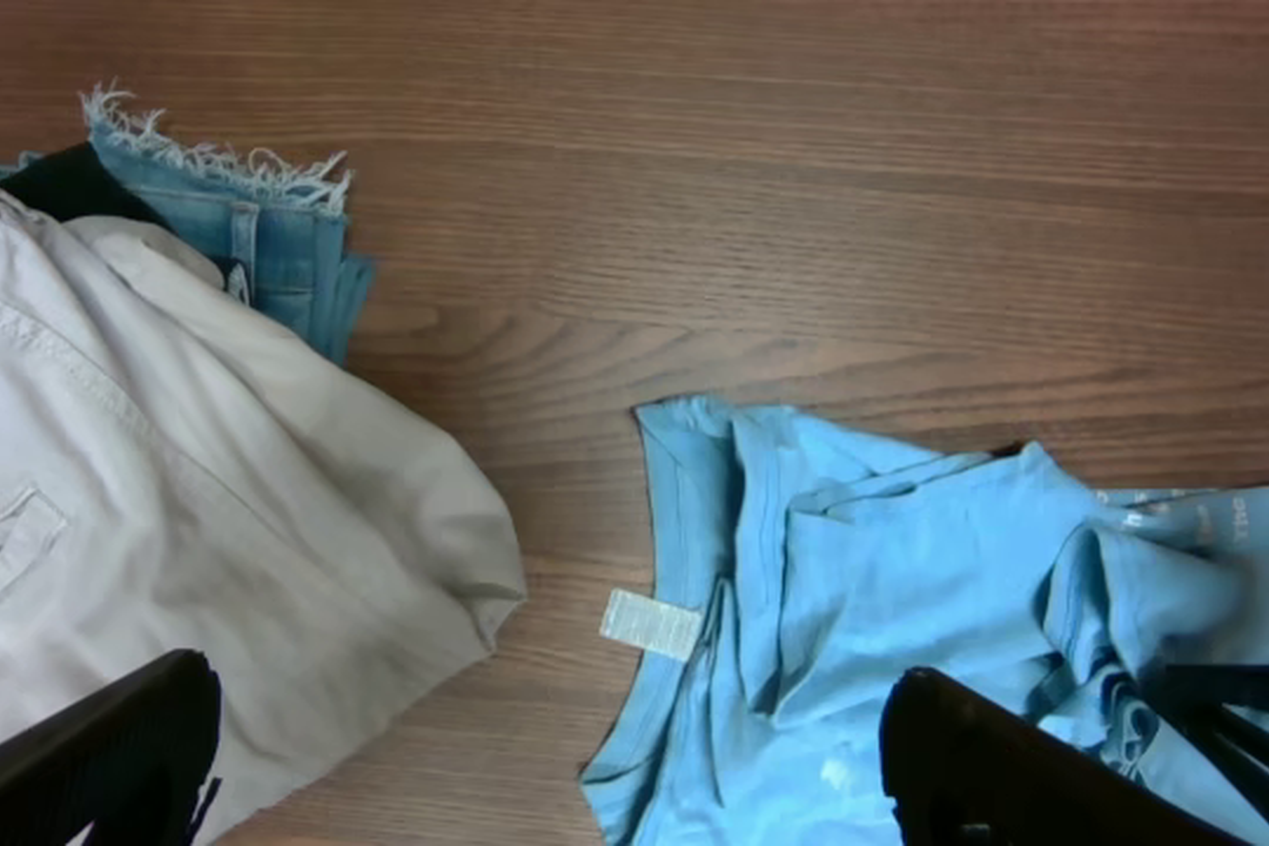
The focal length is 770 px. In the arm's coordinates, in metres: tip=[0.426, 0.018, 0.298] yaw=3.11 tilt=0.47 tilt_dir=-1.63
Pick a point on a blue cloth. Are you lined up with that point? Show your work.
Blue cloth: pixel (870, 555)
Going straight down, the gripper lands at: (544, 500)
Offset right in the image ≈ 0.168 m
Offset up in the image ≈ -0.027 m
Image right, in the arm's axes = (cos(yaw), sin(yaw)) = (cos(3.11), sin(3.11)) = (-1.000, 0.032)
Image up, in the arm's axes = (-sin(yaw), cos(yaw)) = (-0.032, -1.000)
Move = offset right · image right + offset up · image up = 0.168 · (-1.000, 0.032) + (-0.027) · (-0.032, -1.000) = (-0.167, 0.032) m
Goal = tip + move = (0.426, 0.018) + (-0.167, 0.032) = (0.259, 0.050) m
Length of the move = √((-0.167)² + 0.032²) = 0.170 m
Lined up (within 0.02 m)? 0.170 ≥ 0.02, so no
